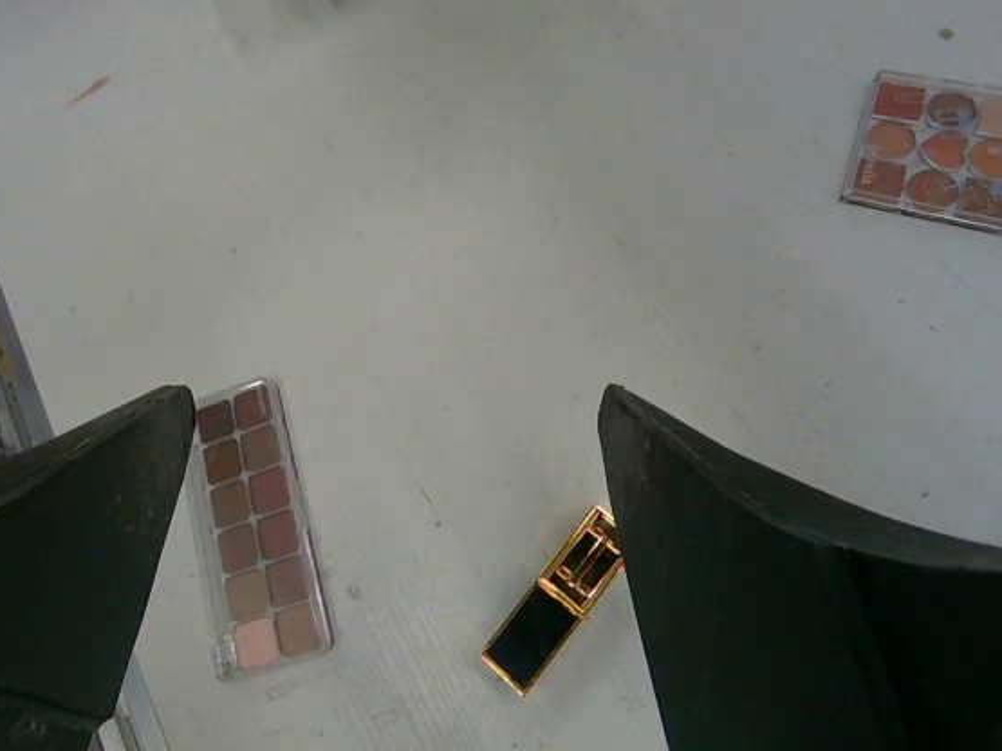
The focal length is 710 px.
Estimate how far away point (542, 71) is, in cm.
37.7
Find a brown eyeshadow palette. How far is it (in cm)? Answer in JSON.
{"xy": [253, 538], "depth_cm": 32.7}
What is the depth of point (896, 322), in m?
0.294
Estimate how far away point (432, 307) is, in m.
0.347
